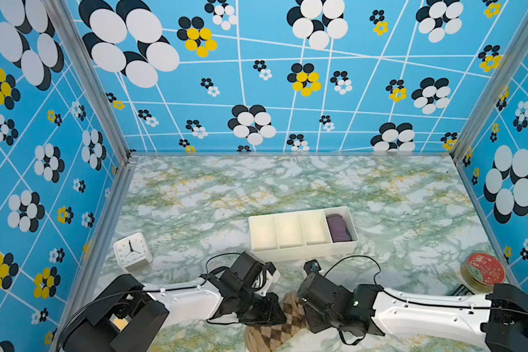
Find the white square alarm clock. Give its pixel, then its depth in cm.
(133, 252), 95.1 cm
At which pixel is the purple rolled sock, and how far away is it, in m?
(338, 228), 0.970 m
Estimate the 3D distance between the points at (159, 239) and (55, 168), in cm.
32.7
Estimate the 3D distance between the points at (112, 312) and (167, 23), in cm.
73.5
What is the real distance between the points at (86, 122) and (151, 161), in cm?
23.9
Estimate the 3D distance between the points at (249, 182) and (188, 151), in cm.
27.8
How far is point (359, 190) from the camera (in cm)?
112.1
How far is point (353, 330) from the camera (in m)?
0.61
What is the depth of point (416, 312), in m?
0.53
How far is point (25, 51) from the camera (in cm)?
77.8
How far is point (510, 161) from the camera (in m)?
1.00
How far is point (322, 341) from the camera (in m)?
0.84
